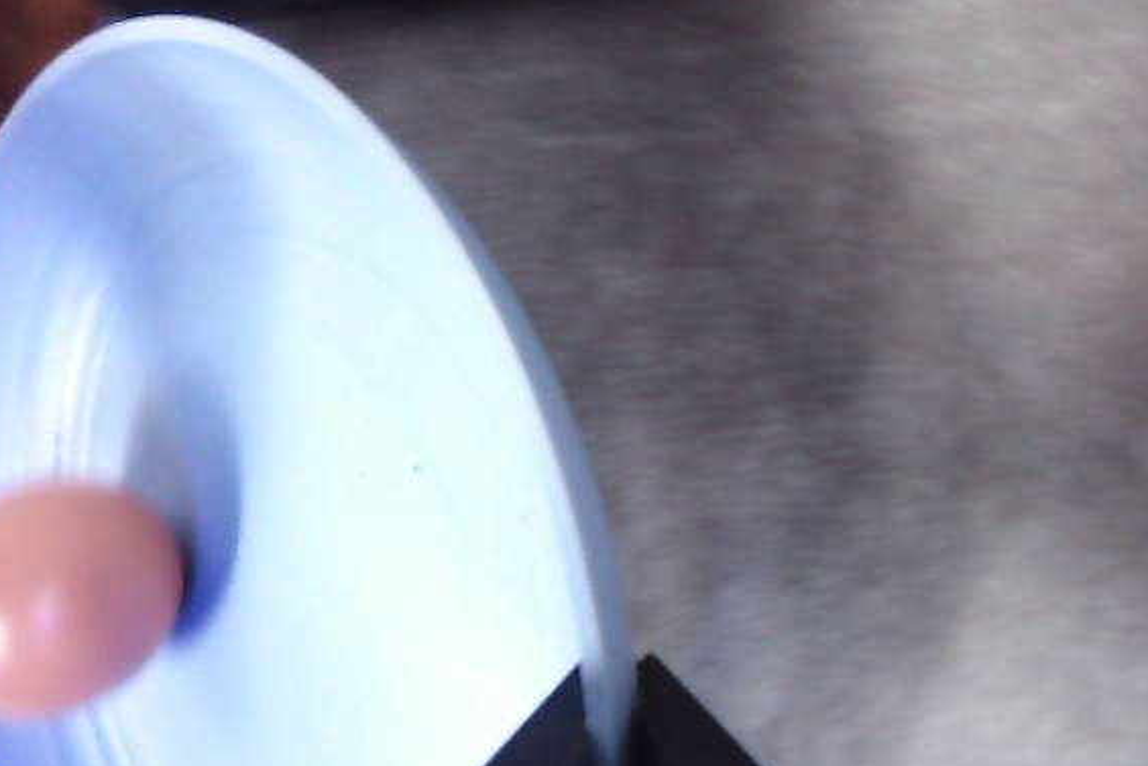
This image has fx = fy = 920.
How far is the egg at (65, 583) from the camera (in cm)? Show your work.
Real span ≈ 4.1 cm
Opposite edges: (65, 483), (65, 709)
Apparent span = 709 - 483 = 226 px
Depth = focal length × real span / apparent span = 920 × 4.1 / 226 = 16.7 cm
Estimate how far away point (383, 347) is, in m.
0.140
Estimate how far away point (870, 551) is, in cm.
15.6
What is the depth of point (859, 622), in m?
0.158
